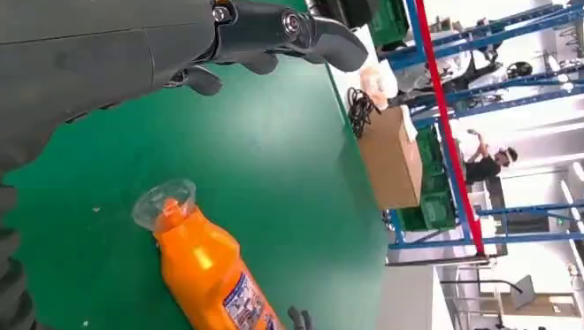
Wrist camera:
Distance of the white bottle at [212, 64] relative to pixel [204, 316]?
not visible
